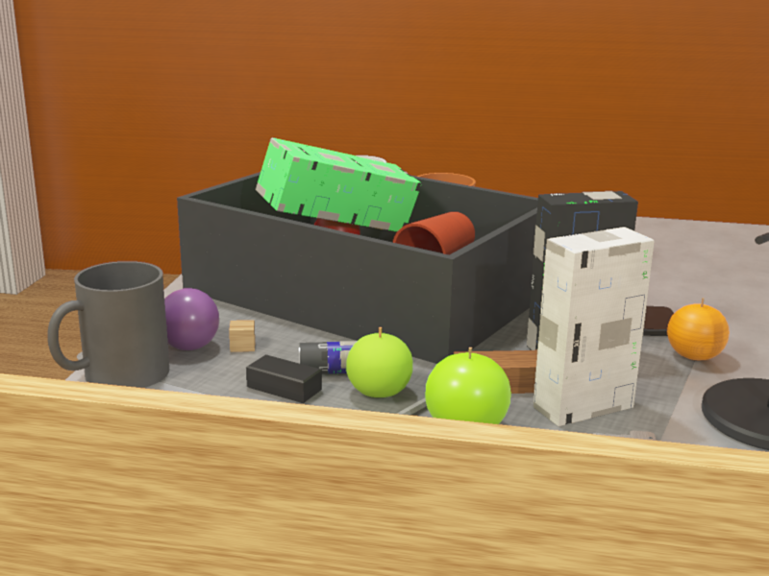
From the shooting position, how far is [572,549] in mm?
481

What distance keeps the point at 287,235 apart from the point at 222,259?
112mm

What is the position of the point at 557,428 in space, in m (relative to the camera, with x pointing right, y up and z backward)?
(0.160, -0.130, -0.886)

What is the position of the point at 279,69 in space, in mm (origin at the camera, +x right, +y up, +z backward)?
(-382, 795, -3477)

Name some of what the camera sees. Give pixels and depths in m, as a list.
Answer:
- block (241, 336): 1.023 m

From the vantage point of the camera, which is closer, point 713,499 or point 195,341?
point 713,499

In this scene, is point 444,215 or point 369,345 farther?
point 444,215

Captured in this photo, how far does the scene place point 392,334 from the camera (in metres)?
1.03

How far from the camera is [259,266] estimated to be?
43.70 inches

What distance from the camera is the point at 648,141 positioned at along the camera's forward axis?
3.46 m

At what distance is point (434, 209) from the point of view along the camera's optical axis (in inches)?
49.34

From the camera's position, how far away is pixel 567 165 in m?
3.52

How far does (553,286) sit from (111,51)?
3.01 metres

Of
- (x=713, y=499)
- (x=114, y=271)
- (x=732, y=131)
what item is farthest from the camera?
(x=732, y=131)

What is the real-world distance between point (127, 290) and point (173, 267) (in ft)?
9.67

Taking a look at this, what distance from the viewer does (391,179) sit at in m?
1.17

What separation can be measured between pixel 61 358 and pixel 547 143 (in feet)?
9.18

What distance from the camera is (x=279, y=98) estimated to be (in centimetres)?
351.5
